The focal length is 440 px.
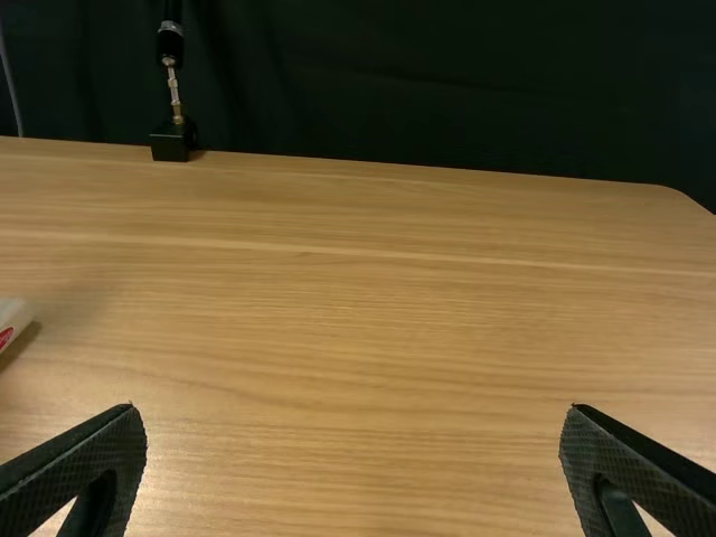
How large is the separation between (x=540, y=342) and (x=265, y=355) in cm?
20.9

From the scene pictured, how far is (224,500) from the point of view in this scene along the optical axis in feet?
0.726

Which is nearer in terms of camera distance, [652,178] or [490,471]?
[490,471]

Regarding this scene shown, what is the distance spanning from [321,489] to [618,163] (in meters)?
0.682

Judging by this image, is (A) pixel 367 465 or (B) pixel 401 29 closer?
(A) pixel 367 465

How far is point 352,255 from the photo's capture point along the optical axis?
415mm

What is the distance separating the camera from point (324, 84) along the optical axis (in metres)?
0.651

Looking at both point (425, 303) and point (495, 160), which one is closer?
point (425, 303)

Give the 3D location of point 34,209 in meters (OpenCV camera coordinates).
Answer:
(-0.325, -0.062, 0.440)

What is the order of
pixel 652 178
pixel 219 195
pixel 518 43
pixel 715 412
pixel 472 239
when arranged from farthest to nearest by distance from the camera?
pixel 652 178 → pixel 518 43 → pixel 219 195 → pixel 472 239 → pixel 715 412

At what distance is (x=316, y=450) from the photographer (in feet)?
0.814

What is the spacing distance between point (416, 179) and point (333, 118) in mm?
192

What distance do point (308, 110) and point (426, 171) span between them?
8.58 inches

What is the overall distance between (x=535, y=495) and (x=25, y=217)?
1.634ft

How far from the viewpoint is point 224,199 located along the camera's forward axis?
0.486 meters

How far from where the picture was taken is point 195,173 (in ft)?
1.758

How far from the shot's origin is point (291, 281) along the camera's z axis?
0.375 meters

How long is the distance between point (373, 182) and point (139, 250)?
0.287 m

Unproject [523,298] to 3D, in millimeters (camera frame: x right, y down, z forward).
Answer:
(151, 24, 380)

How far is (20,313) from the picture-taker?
0.312 metres

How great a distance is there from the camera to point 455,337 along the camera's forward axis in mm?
334

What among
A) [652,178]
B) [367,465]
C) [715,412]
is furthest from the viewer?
[652,178]

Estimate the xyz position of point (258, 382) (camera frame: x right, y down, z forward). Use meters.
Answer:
(-0.060, 0.073, 0.285)
